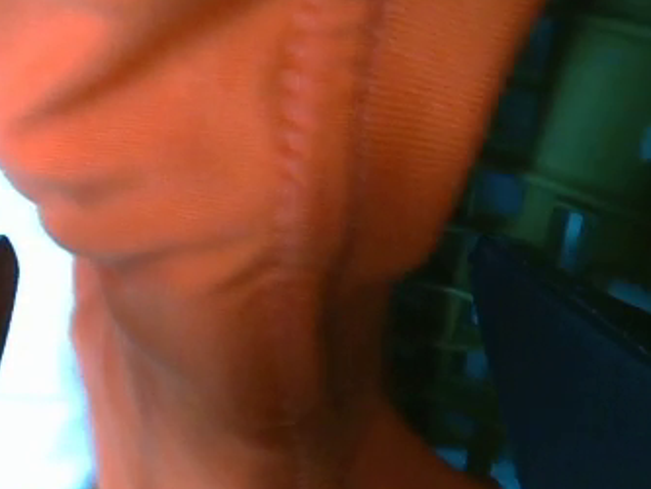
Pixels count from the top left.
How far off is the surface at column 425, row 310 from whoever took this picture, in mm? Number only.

179

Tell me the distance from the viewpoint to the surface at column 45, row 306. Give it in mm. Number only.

212

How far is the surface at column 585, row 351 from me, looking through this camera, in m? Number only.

0.109

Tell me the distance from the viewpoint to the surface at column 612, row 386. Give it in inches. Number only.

4.0

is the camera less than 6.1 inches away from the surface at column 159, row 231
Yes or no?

yes

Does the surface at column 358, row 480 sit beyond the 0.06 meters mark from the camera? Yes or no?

yes

